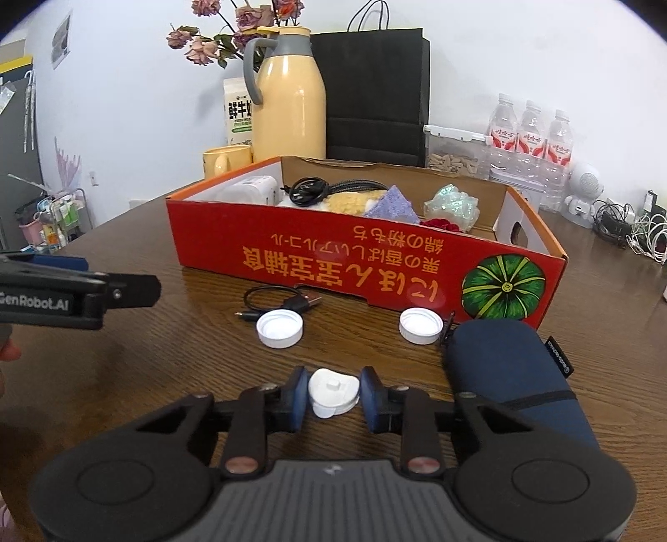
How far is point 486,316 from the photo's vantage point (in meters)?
0.202

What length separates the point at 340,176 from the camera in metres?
0.407

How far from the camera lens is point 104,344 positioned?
19.1 cm

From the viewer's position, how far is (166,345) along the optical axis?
0.194 m

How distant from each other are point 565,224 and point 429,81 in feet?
1.301

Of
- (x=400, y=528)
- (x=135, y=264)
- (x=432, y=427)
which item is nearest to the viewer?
(x=400, y=528)

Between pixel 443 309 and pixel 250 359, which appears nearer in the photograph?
pixel 250 359

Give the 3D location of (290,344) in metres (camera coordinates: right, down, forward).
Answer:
(-0.028, 0.028, 0.196)

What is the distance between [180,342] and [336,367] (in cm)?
11.1

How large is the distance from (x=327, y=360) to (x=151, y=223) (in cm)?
37.9

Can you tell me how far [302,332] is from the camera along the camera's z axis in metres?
0.202

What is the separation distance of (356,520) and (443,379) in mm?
148

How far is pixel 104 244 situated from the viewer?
35.1cm

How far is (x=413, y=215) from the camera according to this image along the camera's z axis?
303mm

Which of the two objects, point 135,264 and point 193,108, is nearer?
point 135,264

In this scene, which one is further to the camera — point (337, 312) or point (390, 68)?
point (390, 68)

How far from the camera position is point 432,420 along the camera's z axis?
0.248ft

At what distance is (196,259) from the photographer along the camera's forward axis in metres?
0.271

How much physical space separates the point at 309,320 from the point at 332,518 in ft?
0.587

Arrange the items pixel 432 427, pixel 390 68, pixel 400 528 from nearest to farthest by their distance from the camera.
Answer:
1. pixel 400 528
2. pixel 432 427
3. pixel 390 68

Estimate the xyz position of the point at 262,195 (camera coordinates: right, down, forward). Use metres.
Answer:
(-0.072, -0.105, 0.292)

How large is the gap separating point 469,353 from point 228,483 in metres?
0.145

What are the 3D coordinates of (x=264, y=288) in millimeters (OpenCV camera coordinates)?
(-57, -10, 249)
